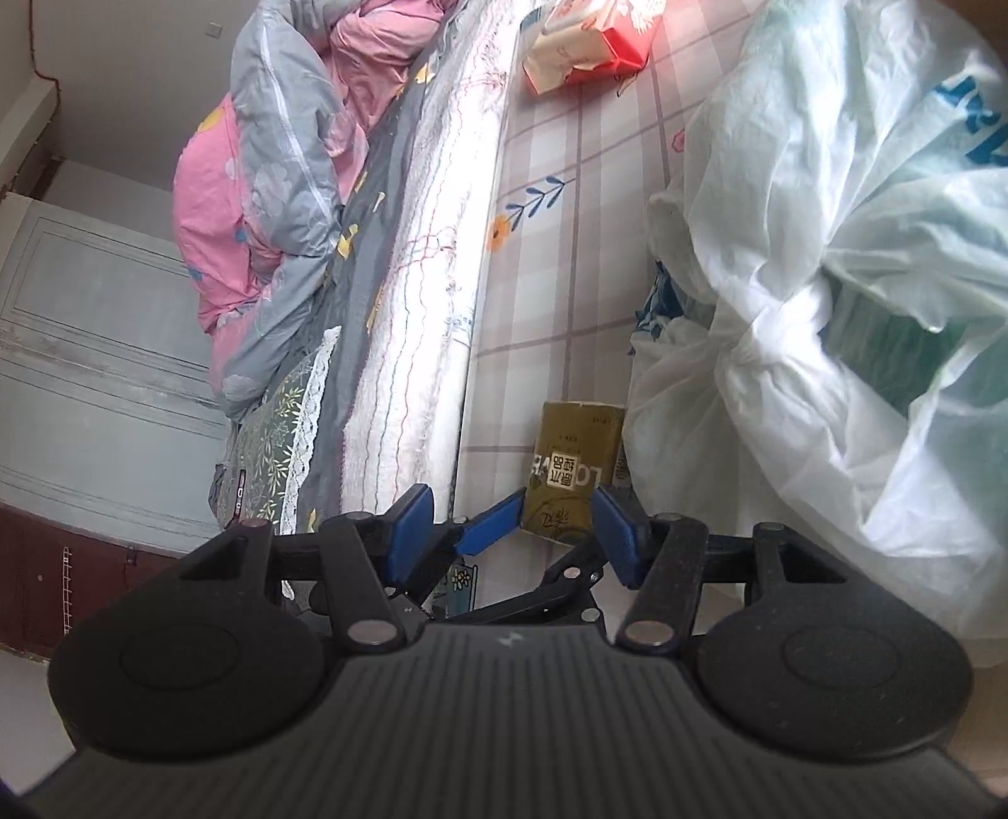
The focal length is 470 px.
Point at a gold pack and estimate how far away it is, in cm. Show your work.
Location: (577, 454)
Endpoints: (556, 541), (586, 402)
Size in pixels = sqrt((586 - 556)^2 + (541 - 402)^2) = 142 px
Physical size: about 7.5 cm
Distance = focal length * physical size / size in pixels = 470 * 7.5 / 142 = 24.8 cm
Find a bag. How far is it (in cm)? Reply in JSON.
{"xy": [819, 251], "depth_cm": 9.2}
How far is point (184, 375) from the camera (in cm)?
216.4
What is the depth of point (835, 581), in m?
0.06
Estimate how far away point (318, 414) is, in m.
0.55
